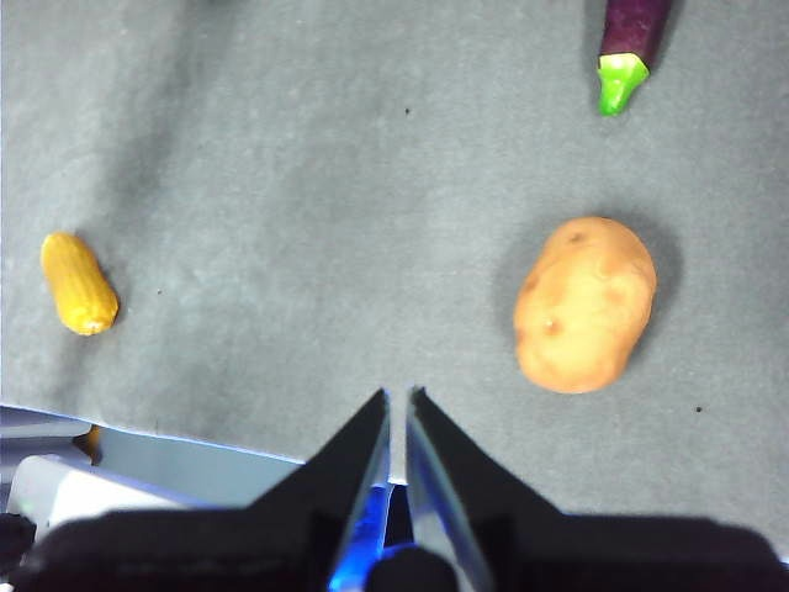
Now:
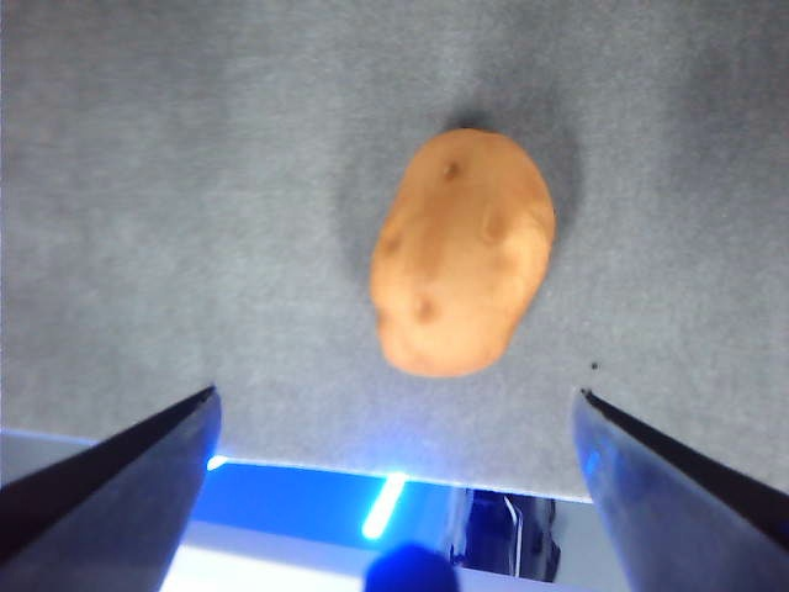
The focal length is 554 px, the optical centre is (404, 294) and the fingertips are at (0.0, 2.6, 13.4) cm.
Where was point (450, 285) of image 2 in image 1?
[571, 308]
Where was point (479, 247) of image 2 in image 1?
[594, 282]
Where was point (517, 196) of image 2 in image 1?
[624, 252]
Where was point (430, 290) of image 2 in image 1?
[556, 312]
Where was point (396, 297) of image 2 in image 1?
[531, 319]
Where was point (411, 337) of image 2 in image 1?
[541, 348]
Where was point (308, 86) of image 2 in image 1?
[481, 204]
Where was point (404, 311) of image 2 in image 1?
[537, 328]
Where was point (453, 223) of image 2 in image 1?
[574, 266]
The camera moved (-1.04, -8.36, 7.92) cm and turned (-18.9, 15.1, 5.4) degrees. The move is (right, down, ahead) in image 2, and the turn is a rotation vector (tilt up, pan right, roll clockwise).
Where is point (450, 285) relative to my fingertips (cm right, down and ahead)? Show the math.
Same point in image 1: (571, 308)
Lens distortion: small
Without the rotation = (571, 308) rotated by (18.9, -15.1, -5.4) degrees = (415, 113)
Shift in y = 113 − 285 = -172 px
Pixels from centre = 113 − 294 = -181 px
Depth = (focal length × move down − pixels from centre × move ahead) / shift = (554 × (-8.36) − (-181) × 7.92) / (-172) = (-4631.44 − (-1433.52)) / (-172) = -3197.92 / (-172) = 18.6 cm
Right of the camera = (x − centre x) × depth / focal length = (450 − 404) × 18.6 / 554 = 1.5 cm
Down from the camera = (y − centre y) × depth / focal length = (285 − 294) × 18.6 / 554 = -0.3 cm
Offset = (right, down, depth) − fingertips = (1.5, -0.3, 18.6) − (0.0, 2.6, 13.4) = (1.5, -2.9, 5.2) cm
Between the fingers? no
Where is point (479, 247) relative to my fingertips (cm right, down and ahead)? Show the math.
Same point in image 1: (594, 282)
Lens distortion: small
Without the rotation = (594, 282) rotated by (18.9, -15.1, -5.4) degrees = (437, 84)
Shift in y = 84 − 247 = -163 px
Pixels from centre = 84 − 294 = -210 px
Depth = (focal length × move down − pixels from centre × move ahead) / shift = (554 × (-8.36) − (-210) × 7.92) / (-163) = (-4631.44 − (-1663.2)) / (-163) = -2968.24 / (-163) = 18.2 cm
Right of the camera = (x − centre x) × depth / focal length = (479 − 404) × 18.2 / 554 = 2.5 cm
Down from the camera = (y − centre y) × depth / focal length = (247 − 294) × 18.2 / 554 = -1.5 cm
Offset = (right, down, depth) − fingertips = (2.5, -1.5, 18.2) − (0.0, 2.6, 13.4) = (2.5, -4.1, 4.8) cm
Between the fingers? no
